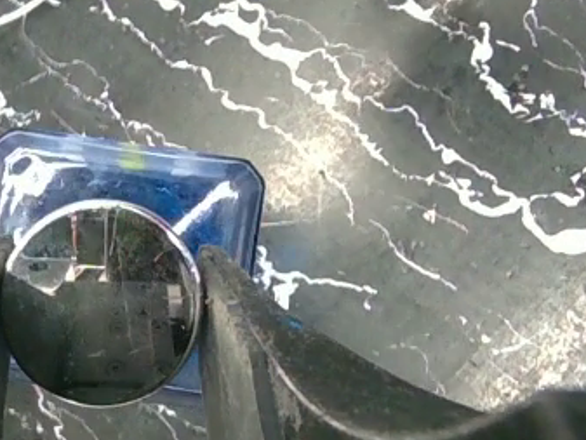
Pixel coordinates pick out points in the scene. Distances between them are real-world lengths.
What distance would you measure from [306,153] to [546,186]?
0.387 feet

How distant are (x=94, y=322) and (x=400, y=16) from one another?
1.095 feet

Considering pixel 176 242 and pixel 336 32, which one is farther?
pixel 336 32

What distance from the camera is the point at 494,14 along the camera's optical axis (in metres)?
0.415

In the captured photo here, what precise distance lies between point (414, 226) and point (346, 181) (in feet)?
0.135

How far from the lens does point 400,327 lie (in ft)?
1.362

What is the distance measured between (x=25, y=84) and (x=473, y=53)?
0.255 meters

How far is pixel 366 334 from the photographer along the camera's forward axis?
0.417m

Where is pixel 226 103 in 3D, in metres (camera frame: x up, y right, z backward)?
(0.066, -0.038, -0.426)

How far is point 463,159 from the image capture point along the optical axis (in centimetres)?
41.5

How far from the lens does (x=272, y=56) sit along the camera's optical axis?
1.395ft

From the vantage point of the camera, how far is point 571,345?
0.408 metres

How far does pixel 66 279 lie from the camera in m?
0.122

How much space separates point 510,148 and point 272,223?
12.5 centimetres

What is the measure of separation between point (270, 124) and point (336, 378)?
0.346 m

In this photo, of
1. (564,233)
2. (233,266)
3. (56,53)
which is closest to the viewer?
(233,266)

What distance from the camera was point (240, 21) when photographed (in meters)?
0.427

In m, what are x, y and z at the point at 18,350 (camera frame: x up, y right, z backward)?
(-0.022, -0.045, -0.120)

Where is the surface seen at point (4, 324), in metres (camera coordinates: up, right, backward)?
(-0.018, -0.047, -0.119)

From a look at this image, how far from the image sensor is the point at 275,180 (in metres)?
0.423

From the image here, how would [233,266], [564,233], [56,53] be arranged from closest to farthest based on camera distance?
[233,266]
[564,233]
[56,53]
